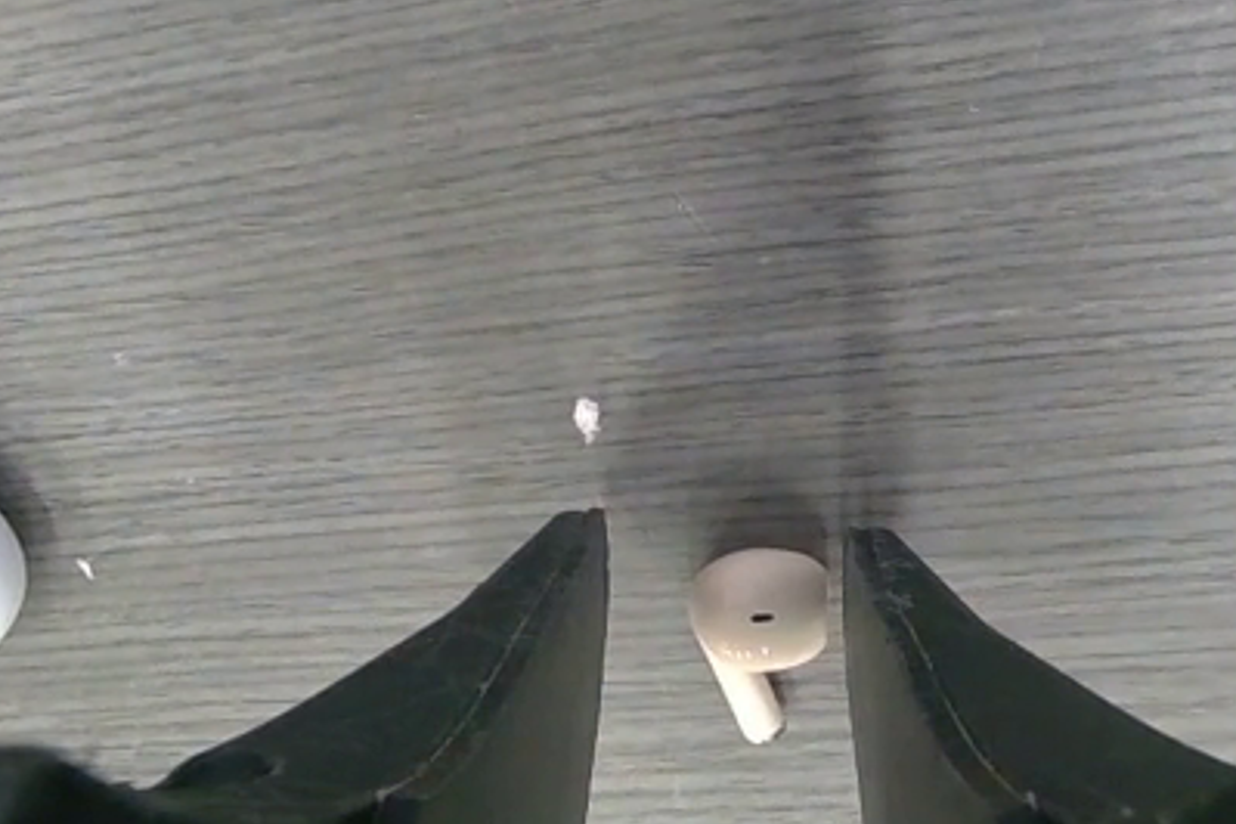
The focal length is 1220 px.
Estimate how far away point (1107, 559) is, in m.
0.151
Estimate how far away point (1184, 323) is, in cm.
13.6
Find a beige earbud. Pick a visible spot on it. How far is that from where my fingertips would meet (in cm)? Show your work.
Where the fingertips would meet: pixel (719, 560), depth ≈ 14.9 cm
Beige earbud: pixel (754, 599), depth ≈ 14.9 cm
Ahead = object depth - fingertip depth = 14.9 - 14.9 = 0.0 cm
Right of the fingertips ≈ 0.4 cm
Down from the fingertips ≈ 0.5 cm
Distance = sqrt(ahead^2 + right^2 + down^2) = sqrt(0.0^2 + 0.4^2 + 0.5^2) = 0.6 cm
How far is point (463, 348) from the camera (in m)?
0.148
